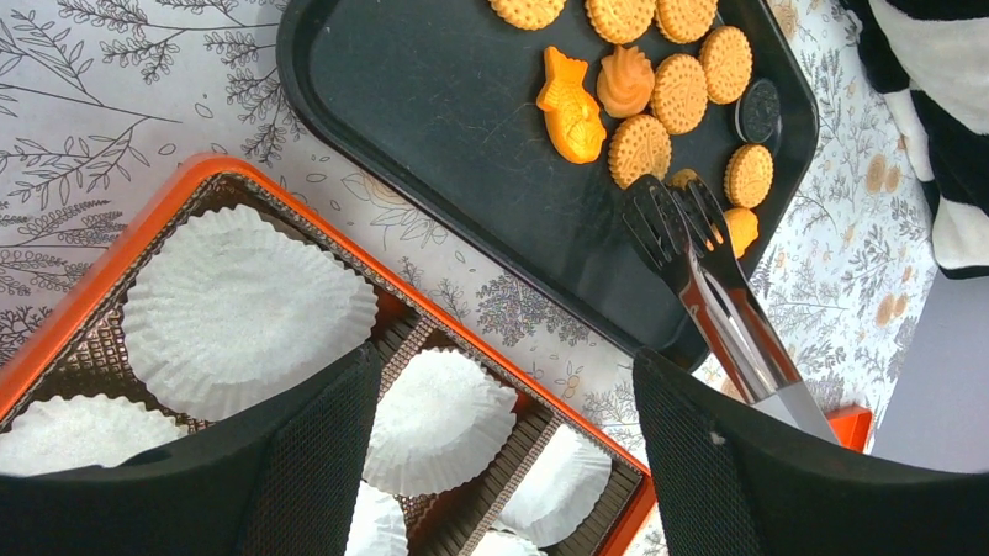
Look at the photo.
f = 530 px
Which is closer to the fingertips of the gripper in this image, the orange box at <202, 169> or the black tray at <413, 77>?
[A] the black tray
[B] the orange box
B

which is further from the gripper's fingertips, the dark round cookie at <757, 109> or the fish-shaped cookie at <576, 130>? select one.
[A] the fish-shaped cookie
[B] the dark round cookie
B

